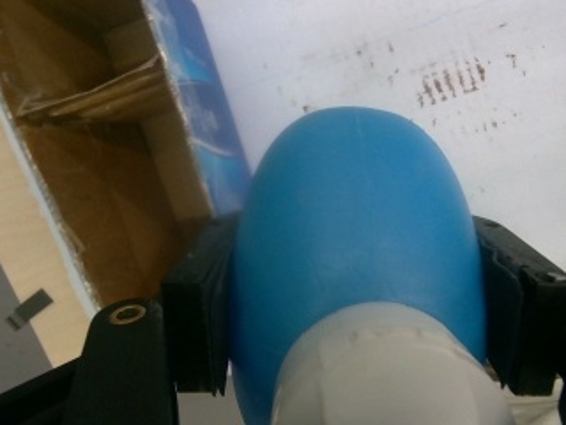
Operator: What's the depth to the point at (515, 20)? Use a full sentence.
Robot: The point at (515, 20) sits 36.3 cm from the camera.
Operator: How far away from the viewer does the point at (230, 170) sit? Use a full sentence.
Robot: The distance between the lens and the point at (230, 170) is 31.3 cm.
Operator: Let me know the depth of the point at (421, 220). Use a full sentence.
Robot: In camera coordinates, the point at (421, 220) has a depth of 7.9 cm.
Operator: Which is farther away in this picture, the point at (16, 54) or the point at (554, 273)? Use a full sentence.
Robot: Comparing the point at (16, 54) with the point at (554, 273), the object at greater depth is the point at (16, 54).
